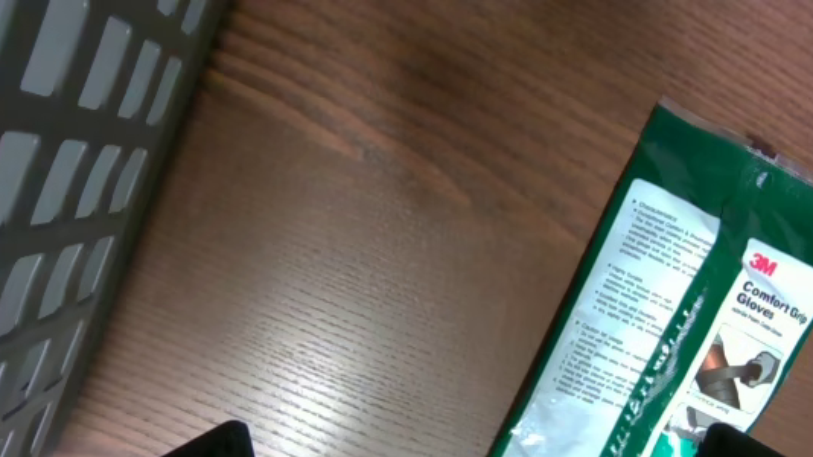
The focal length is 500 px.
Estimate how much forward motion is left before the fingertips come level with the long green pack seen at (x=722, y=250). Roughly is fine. 16 cm ahead.
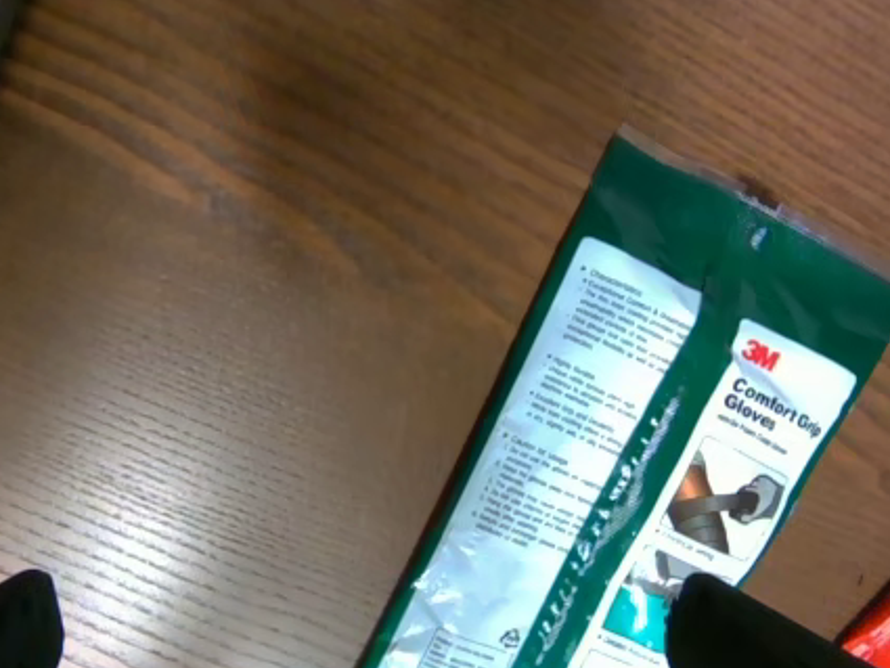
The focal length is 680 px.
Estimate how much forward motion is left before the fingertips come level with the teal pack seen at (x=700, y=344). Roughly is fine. 16 cm ahead.
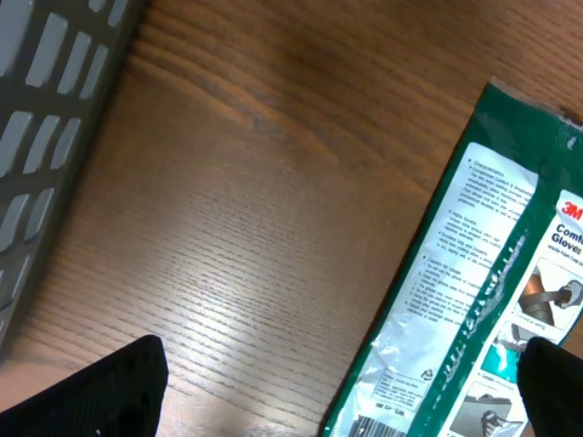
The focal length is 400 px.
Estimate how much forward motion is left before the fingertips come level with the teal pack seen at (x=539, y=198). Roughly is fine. 16 cm ahead.
